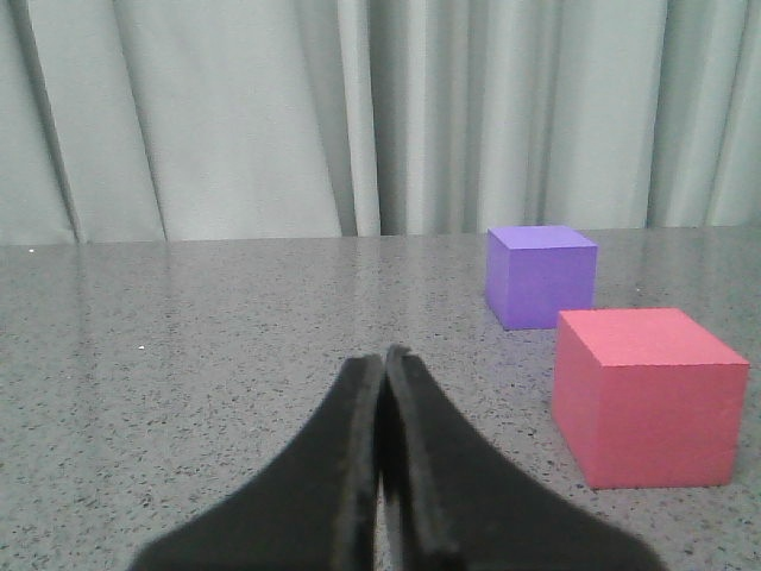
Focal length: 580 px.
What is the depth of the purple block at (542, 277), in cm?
42.8
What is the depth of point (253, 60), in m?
0.604
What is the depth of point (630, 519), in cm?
23.4
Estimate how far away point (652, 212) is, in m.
0.699
